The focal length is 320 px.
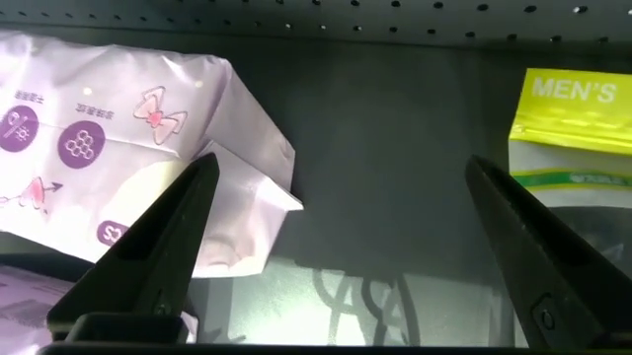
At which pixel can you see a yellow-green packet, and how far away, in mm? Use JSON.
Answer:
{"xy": [573, 128], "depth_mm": 169}

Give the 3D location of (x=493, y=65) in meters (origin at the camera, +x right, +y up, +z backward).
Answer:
(0.119, 0.075, -0.212)

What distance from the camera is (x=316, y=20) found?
22.6 cm

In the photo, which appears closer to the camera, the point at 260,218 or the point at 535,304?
the point at 535,304

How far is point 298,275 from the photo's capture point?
7.89 inches

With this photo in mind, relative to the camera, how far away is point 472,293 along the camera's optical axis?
183mm

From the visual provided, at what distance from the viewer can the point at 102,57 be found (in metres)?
0.138

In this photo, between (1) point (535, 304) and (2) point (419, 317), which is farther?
(2) point (419, 317)

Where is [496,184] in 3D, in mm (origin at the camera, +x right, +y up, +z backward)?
(58, -2, -102)

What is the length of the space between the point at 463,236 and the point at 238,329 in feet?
0.481

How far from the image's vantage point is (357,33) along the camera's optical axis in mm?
226

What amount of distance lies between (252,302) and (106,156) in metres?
0.122

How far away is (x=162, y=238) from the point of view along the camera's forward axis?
8.1cm

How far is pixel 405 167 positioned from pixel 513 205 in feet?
0.377

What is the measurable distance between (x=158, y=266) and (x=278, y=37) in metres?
0.218

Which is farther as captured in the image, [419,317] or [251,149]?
[419,317]

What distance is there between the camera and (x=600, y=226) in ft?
0.488

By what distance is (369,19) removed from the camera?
0.213m
